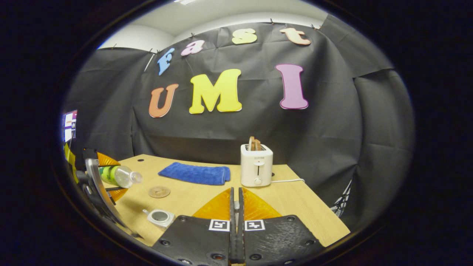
the white toaster at column 257, row 159 span across (centimeters): 12
estimated depth of the round coaster at column 160, row 191 (centimeters): 34
the blue cloth at column 201, row 174/the white toaster at column 257, row 159 farther from lens: blue cloth
